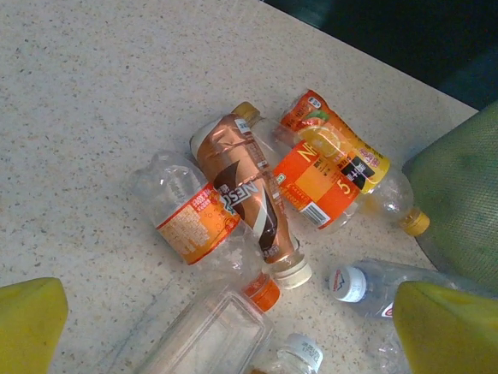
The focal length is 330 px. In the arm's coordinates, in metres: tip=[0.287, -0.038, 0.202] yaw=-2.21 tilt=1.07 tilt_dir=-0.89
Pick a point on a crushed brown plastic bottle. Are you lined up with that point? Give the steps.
Crushed brown plastic bottle: at (246, 198)
Spot straight below the gripper: (123, 343)
Offset right in the image: about 0.078 m
Offset up in the image: about 0.113 m
Image right, in the arm's axes = (cos(yaw), sin(yaw)) = (cos(-2.21), sin(-2.21)) = (-0.597, -0.803)
Image up, in the arm's axes = (-sin(yaw), cos(yaw)) = (0.803, -0.597)
Move = offset right * image right + offset up * image up = 0.078 * (-0.597, -0.803) + 0.113 * (0.803, -0.597) = (0.044, -0.130) m
Goal = tip + move = (0.287, -0.038) + (0.044, -0.130) = (0.331, -0.168) m
Length of the move = sqrt(0.044^2 + (-0.130)^2) = 0.137 m
Lined up (within 0.02 m)? 0.137 >= 0.02, so no
